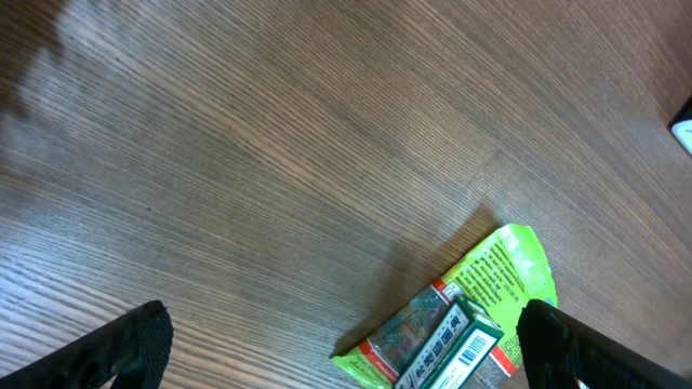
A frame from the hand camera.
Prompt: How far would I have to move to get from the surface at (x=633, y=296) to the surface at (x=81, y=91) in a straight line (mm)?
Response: about 494 millimeters

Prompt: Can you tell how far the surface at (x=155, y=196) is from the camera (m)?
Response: about 0.206 meters

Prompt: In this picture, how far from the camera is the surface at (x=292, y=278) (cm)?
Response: about 24.5 centimeters

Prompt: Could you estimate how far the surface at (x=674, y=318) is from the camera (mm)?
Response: about 387 millimeters

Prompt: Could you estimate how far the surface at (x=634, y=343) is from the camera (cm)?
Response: about 38.0 centimeters

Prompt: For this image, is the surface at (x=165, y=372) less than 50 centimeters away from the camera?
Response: yes

